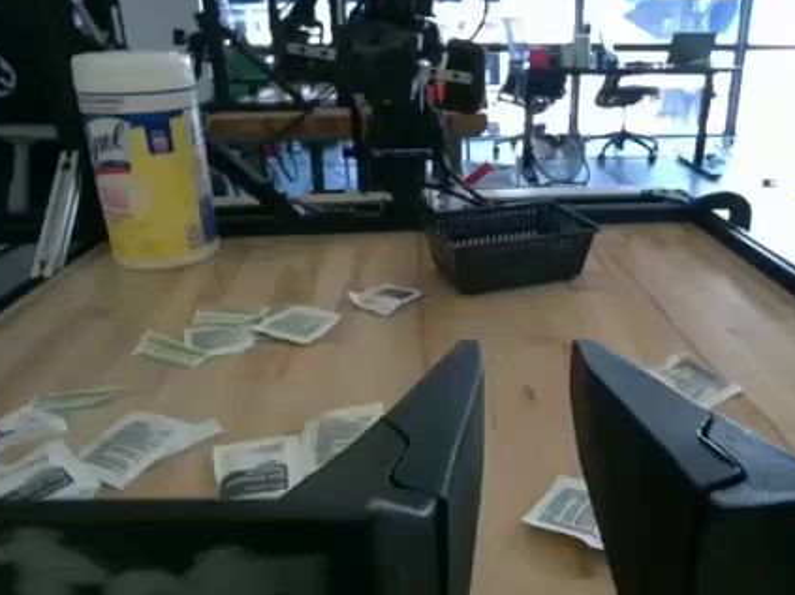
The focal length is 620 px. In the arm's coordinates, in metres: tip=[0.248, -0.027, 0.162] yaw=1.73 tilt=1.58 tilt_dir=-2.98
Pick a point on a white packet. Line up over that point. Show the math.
White packet: pixel (27, 423)
Where the gripper would land: below the picture
Offset right in the picture ≈ -0.304 m
Offset up in the picture ≈ 0.231 m
Picture right, in the arm's axes = (cos(yaw), sin(yaw)) = (cos(1.73), sin(1.73)) = (-0.159, 0.987)
Picture up, in the arm's axes = (-sin(yaw), cos(yaw)) = (-0.987, -0.159)
Move = offset right * picture right + offset up * picture up = -0.304 * (-0.159, 0.987) + 0.231 * (-0.987, -0.159) = (-0.180, -0.337) m
Goal = tip + move = (0.248, -0.027) + (-0.180, -0.337) = (0.068, -0.364) m
Distance to move = sqrt((-0.180)^2 + (-0.337)^2) = 0.382 m
Lined up before moving (within 0.02 m)? 0.382 >= 0.02, so no
